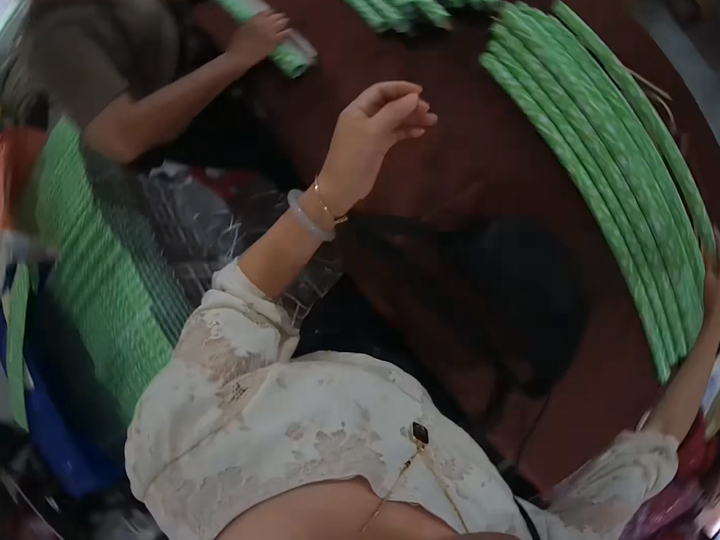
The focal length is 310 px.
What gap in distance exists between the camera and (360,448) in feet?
0.64

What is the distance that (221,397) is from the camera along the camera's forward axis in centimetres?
17.1

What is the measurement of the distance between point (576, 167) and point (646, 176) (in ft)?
0.43

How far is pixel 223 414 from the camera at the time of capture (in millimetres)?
164

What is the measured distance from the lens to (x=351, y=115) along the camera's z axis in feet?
0.86

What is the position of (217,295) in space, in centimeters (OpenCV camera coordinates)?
(-15.5, 2.8, 31.2)

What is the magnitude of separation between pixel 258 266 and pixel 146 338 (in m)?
0.62

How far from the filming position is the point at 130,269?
2.358 feet

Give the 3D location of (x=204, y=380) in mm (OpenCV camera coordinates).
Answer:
(-104, 73, 180)

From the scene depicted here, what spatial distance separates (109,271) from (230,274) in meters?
0.72

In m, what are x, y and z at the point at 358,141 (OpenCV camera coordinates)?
(-0.002, -0.109, 0.251)

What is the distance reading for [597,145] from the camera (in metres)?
0.36

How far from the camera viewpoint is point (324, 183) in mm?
272

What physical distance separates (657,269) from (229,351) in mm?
624

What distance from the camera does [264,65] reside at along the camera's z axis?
46.2 cm

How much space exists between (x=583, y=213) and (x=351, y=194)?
0.37 m

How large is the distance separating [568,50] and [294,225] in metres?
0.52

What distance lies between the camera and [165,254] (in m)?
0.91
